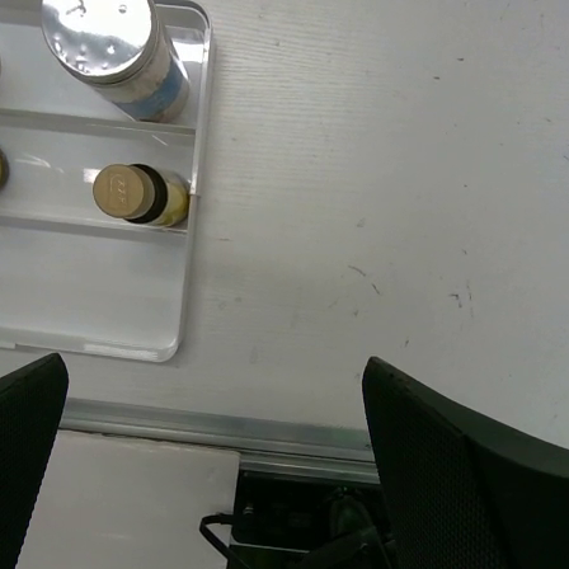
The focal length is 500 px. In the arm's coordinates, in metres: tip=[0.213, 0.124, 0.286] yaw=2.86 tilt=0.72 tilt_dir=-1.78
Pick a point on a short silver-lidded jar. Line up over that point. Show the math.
Short silver-lidded jar: at (113, 45)
Going straight down, the gripper lands at: (248, 276)
Offset right in the picture ≈ -0.063 m
Offset up in the picture ≈ 0.133 m
Picture right, in the arm's axes = (cos(yaw), sin(yaw)) = (cos(2.86), sin(2.86)) = (-0.961, 0.278)
Picture up, in the arm's axes = (-sin(yaw), cos(yaw)) = (-0.278, -0.961)
Move = offset right × picture right + offset up × picture up = -0.063 × (-0.961, 0.278) + 0.133 × (-0.278, -0.961) = (0.024, -0.145) m
Target = tip + move = (0.213, 0.124) + (0.024, -0.145) = (0.237, -0.021) m
Length of the move = √(0.024² + (-0.145)²) = 0.147 m
Lined up before the move (within 0.02 m)? 0.147 ≥ 0.02, so no
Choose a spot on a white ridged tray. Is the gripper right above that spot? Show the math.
White ridged tray: at (62, 276)
Going straight down, the gripper lands at: (248, 276)
Offset right in the picture ≈ -0.158 m
Offset up in the picture ≈ -0.001 m
Picture right, in the arm's axes = (cos(yaw), sin(yaw)) = (cos(2.86), sin(2.86)) = (-0.961, 0.278)
Picture up, in the arm's axes = (-sin(yaw), cos(yaw)) = (-0.278, -0.961)
Move = offset right × picture right + offset up × picture up = -0.158 × (-0.961, 0.278) + (-0.001) × (-0.278, -0.961) = (0.152, -0.043) m
Target = tip + move = (0.213, 0.124) + (0.152, -0.043) = (0.365, 0.081) m
Length of the move = √(0.152² + (-0.043)²) = 0.158 m
Lined up (within 0.02 m)? 0.158 ≥ 0.02, so no
